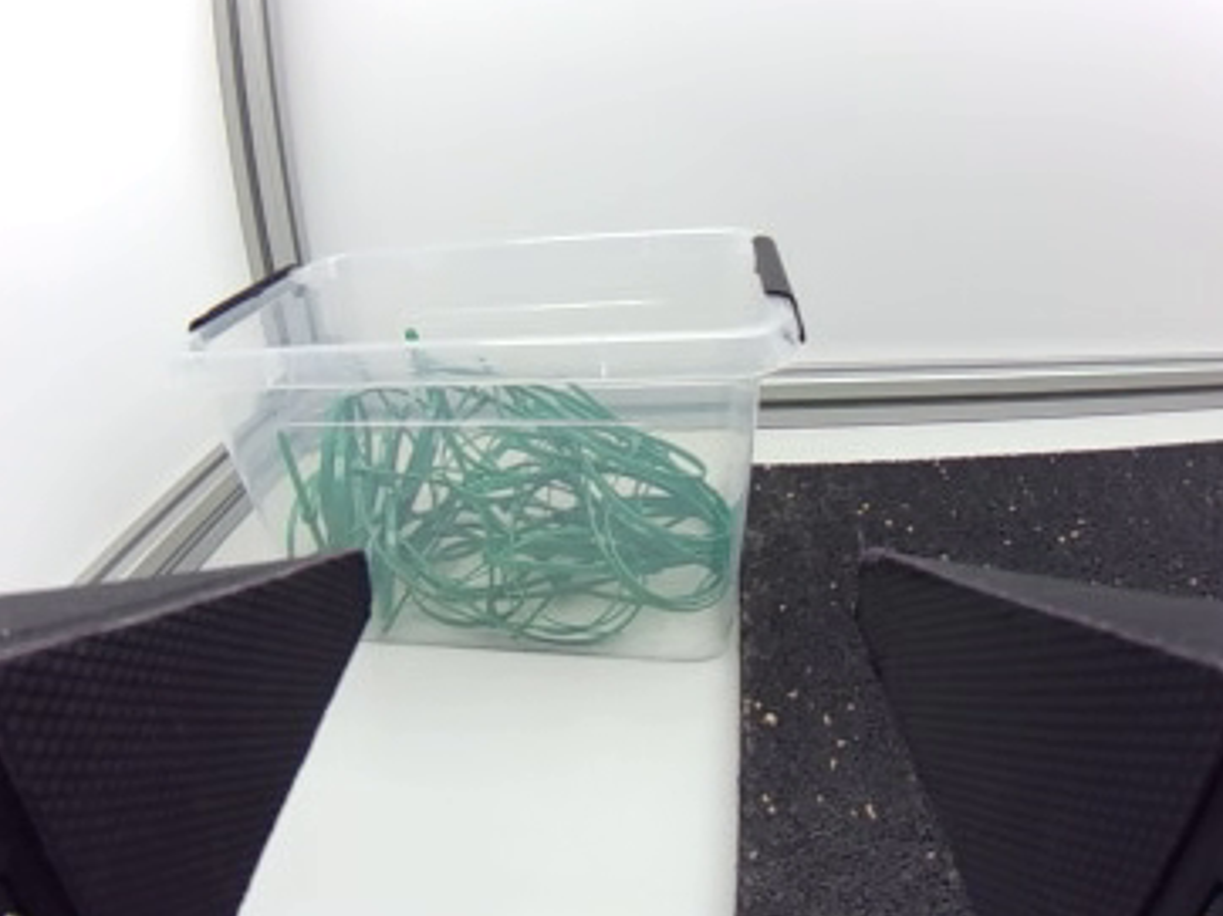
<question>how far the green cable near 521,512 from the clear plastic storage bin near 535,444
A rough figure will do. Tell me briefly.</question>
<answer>Roughly 4 centimetres in a straight line.</answer>
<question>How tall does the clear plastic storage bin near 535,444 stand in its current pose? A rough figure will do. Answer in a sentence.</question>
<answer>Its top is 17 centimetres up.</answer>
